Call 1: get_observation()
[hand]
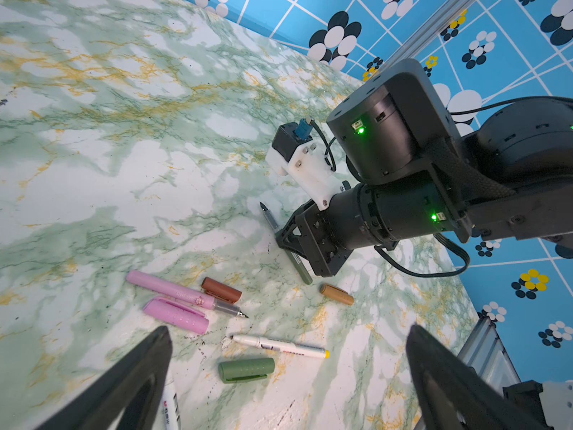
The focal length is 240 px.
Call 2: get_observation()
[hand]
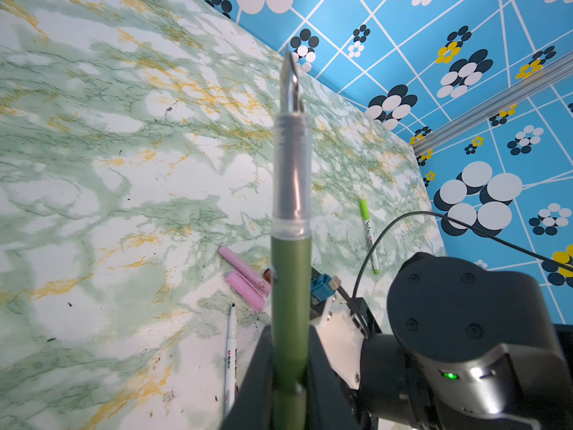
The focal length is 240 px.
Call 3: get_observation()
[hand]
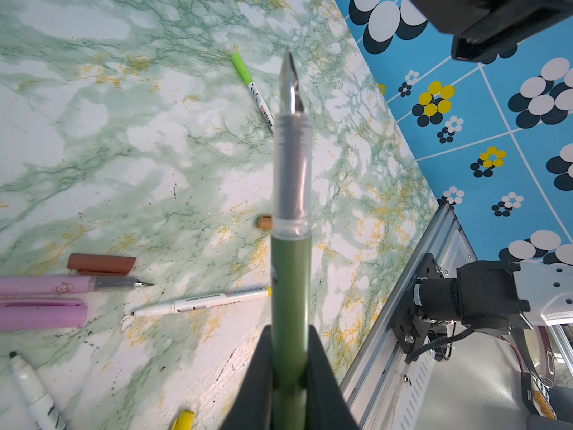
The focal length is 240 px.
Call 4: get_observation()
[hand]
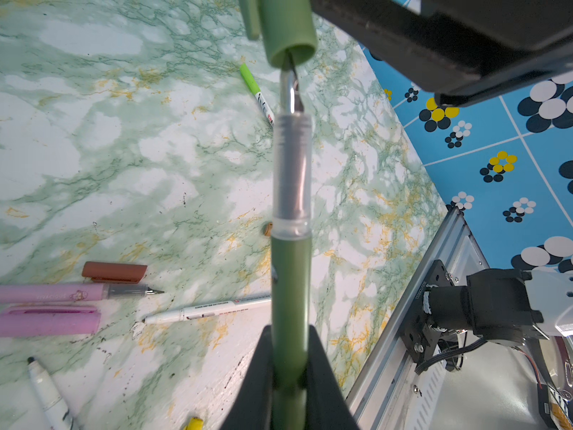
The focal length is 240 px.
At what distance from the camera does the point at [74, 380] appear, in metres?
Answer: It's roughly 0.176 m from the lens.
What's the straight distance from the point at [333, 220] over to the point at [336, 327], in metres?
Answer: Around 0.134 m.
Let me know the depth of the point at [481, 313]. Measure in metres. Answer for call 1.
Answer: It's roughly 0.644 m from the lens.
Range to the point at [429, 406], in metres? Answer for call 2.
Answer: I'd say 0.169 m.
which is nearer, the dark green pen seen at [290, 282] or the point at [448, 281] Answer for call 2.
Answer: The nearer one is the dark green pen seen at [290, 282].
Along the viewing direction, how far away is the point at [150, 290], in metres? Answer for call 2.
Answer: I'd say 0.235 m.
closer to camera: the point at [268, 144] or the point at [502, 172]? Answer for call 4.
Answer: Pretty sure it's the point at [268, 144].
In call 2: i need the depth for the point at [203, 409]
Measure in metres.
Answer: 0.234 m or so.
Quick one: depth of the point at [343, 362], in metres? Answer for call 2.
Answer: I'd estimate 0.195 m.
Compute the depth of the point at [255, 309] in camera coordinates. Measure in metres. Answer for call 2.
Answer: Roughly 0.290 m from the viewpoint.
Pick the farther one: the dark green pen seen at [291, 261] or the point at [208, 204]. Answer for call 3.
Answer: the point at [208, 204]
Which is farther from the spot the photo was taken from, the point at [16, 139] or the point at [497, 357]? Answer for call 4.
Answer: The point at [497, 357] is farther.
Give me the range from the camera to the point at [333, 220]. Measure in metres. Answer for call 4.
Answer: About 0.359 m from the camera.
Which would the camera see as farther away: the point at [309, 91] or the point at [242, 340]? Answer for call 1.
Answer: The point at [309, 91] sits farther back.
